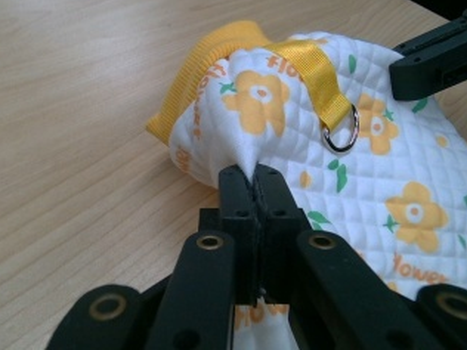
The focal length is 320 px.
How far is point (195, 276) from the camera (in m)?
0.06
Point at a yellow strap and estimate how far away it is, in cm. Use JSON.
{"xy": [300, 50], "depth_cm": 12.4}
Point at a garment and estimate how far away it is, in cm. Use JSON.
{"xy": [407, 194], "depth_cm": 14.6}
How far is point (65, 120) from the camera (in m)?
0.20
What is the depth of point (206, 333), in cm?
4.8
